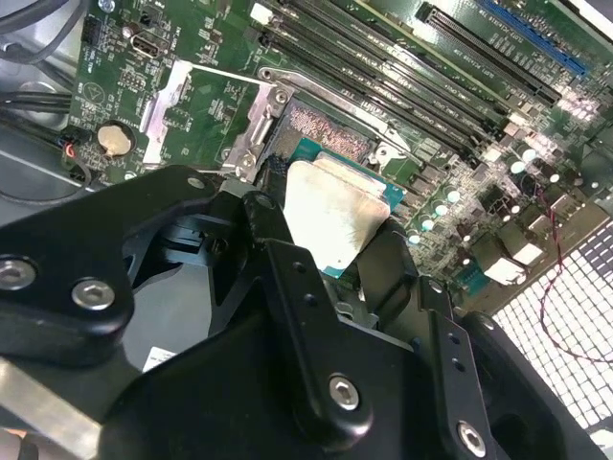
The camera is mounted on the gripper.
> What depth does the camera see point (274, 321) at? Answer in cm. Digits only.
7.5
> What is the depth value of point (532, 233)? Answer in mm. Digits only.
250
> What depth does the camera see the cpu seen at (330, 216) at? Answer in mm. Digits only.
146
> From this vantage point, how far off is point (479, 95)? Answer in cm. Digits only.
21.4
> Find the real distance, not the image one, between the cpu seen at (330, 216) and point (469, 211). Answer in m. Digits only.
0.155
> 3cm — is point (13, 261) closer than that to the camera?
no
